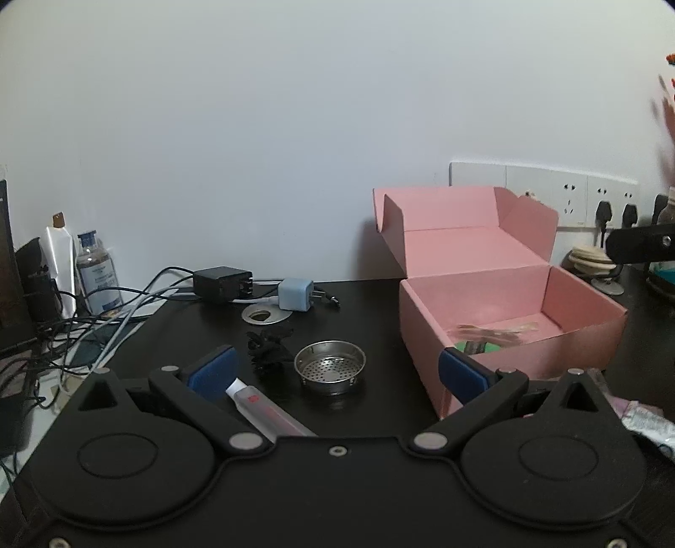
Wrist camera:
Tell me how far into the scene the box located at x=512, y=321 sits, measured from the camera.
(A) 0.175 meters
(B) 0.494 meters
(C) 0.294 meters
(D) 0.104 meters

C

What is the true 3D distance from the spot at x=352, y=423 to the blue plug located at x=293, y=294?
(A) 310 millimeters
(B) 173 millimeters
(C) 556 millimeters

B

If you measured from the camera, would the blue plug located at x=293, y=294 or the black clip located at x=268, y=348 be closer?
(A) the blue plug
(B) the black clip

B

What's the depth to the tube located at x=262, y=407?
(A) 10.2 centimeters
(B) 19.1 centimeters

B

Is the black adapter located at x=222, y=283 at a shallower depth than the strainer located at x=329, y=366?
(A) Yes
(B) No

B

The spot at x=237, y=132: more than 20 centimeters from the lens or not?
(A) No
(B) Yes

B

